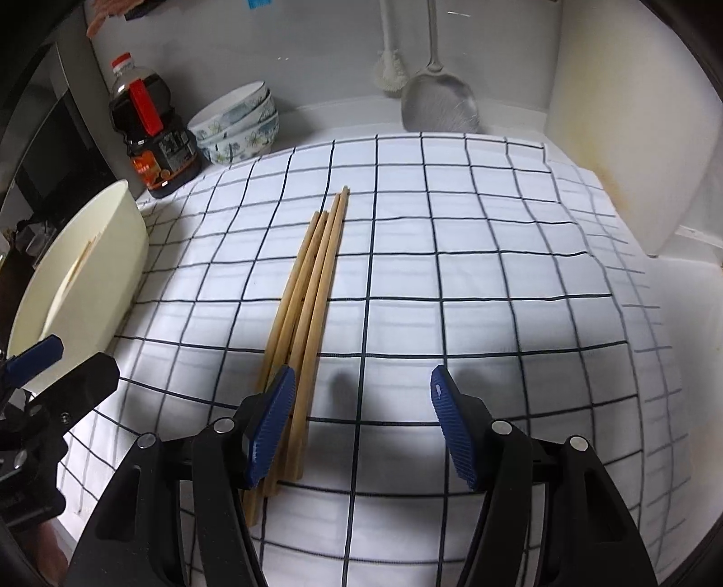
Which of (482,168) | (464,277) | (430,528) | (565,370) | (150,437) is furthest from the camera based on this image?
(482,168)

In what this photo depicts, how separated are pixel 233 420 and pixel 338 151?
10.87 inches

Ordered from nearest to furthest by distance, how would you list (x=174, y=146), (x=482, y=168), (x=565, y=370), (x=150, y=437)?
(x=150, y=437) → (x=565, y=370) → (x=482, y=168) → (x=174, y=146)

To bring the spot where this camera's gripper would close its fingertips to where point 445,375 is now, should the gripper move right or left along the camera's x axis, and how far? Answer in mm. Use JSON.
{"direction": "right", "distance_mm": 33}

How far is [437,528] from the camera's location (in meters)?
0.104

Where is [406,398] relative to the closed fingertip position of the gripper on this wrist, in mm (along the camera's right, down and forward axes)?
(23, 12, 16)

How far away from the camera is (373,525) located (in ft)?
0.357

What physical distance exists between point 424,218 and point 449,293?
76mm

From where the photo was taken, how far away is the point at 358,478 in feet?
0.406

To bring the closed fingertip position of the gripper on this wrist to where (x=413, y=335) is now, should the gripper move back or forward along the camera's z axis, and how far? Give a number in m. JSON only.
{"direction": "forward", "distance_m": 0.035}

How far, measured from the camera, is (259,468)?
0.068m

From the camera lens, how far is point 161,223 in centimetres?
27.4

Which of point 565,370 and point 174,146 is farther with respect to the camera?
point 174,146

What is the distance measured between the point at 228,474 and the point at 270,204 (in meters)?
0.252

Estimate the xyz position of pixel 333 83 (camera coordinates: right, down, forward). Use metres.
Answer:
(-0.042, -0.321, 0.300)

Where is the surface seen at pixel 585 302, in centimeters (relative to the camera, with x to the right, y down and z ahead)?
(16.0, -0.4, 15.3)

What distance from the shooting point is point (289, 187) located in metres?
0.260

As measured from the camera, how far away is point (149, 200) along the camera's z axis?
0.334 metres

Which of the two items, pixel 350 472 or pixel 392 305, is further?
pixel 392 305

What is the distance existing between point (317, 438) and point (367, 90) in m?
0.420

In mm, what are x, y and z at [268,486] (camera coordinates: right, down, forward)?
(-51, 97, 122)

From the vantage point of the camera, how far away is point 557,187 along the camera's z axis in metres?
0.218

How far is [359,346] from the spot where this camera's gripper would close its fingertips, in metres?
0.038

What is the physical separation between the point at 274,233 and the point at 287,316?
0.306 ft

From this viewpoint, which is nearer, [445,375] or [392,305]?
[445,375]

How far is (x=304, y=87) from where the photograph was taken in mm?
304

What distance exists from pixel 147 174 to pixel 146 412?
345 mm
